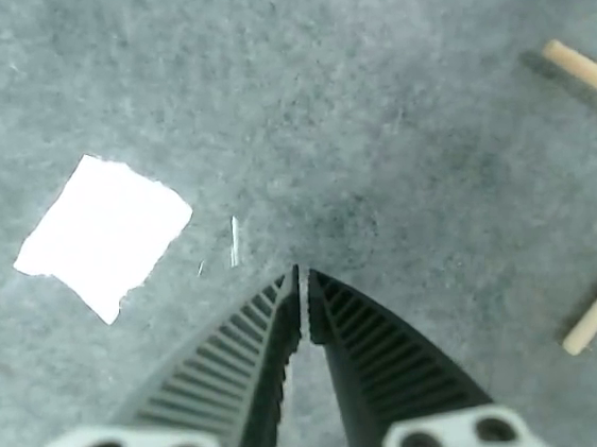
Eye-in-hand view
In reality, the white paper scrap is 0.032 m wide.
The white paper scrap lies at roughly 0.137 m from the camera.
